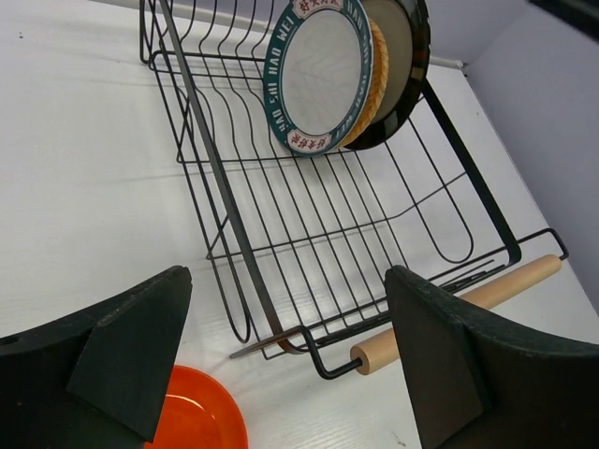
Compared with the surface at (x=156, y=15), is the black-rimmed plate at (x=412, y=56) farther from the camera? nope
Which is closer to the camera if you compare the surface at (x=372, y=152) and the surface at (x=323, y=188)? surface at (x=323, y=188)
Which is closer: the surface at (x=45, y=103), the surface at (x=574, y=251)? surface at (x=45, y=103)
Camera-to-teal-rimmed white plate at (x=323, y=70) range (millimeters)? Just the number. 446
